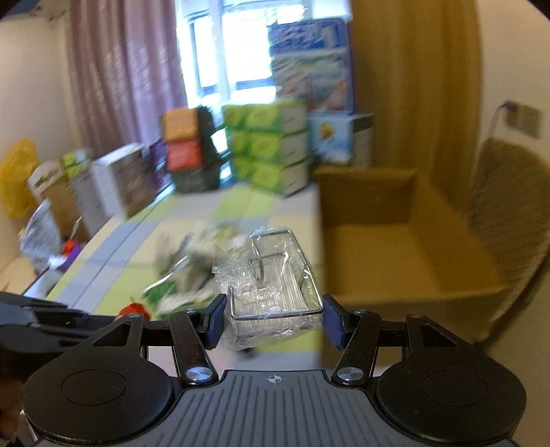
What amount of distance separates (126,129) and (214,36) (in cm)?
87.6

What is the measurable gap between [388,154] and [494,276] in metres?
0.646

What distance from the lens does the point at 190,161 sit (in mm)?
688

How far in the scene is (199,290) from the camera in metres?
0.427

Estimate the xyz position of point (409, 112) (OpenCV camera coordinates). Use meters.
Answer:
(0.431, -0.399, 0.669)

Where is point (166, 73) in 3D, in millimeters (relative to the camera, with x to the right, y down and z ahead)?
(-683, -1039, 1285)

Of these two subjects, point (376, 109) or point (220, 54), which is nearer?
point (376, 109)

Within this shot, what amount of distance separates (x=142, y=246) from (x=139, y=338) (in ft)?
1.829

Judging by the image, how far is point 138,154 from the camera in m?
0.644

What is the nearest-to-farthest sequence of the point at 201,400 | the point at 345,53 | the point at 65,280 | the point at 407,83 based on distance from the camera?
1. the point at 201,400
2. the point at 65,280
3. the point at 345,53
4. the point at 407,83

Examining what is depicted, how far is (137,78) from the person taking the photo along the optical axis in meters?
1.283

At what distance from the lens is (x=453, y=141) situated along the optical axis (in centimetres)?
70.2

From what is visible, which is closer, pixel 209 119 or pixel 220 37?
pixel 209 119

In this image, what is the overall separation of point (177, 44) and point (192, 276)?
4.968ft

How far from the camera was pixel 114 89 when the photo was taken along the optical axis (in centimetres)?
131.0

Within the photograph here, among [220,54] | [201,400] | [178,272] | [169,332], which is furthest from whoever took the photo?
[220,54]

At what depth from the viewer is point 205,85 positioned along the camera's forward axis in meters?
1.595

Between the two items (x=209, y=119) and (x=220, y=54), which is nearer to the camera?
(x=209, y=119)

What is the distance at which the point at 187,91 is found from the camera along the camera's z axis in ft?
4.408

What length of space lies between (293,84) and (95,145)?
5.895 feet

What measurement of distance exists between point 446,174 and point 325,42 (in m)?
0.630

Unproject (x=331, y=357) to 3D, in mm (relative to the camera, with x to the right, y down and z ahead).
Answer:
(60, 127, 249)

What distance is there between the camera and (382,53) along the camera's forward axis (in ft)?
1.877
